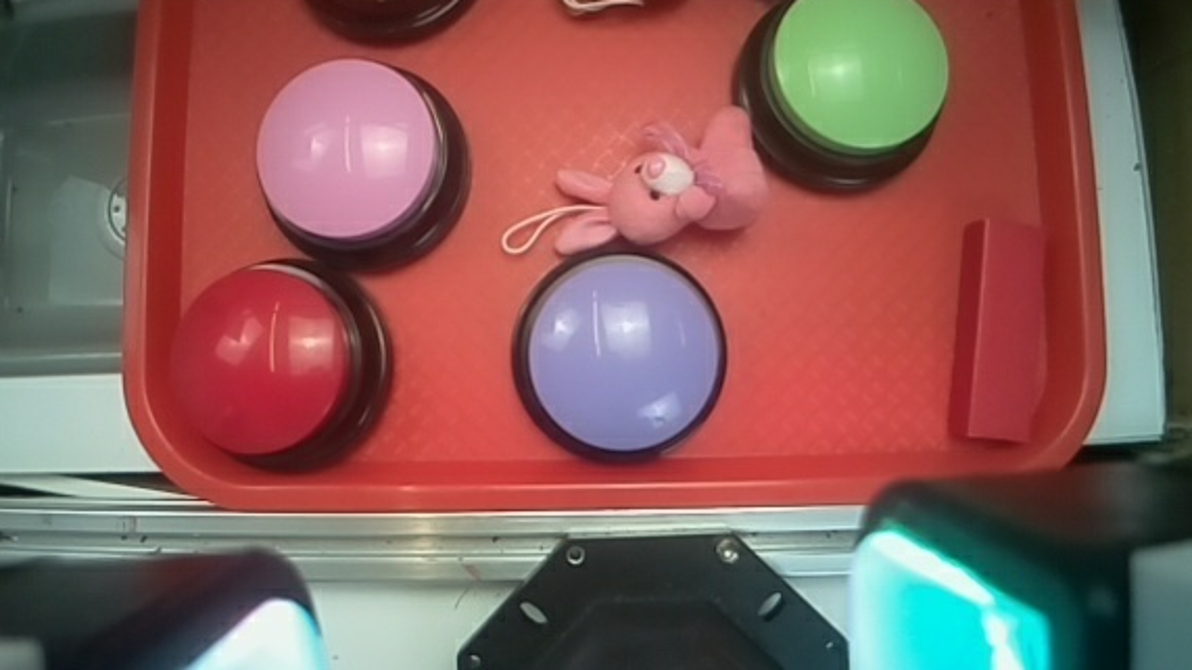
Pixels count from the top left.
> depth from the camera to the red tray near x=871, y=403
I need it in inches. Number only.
11.5
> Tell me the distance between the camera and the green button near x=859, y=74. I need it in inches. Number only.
10.3
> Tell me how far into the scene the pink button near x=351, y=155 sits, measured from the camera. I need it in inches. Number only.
10.4
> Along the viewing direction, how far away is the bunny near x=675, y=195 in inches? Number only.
10.3
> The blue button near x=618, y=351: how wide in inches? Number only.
3.2
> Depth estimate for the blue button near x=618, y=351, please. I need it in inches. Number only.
10.1
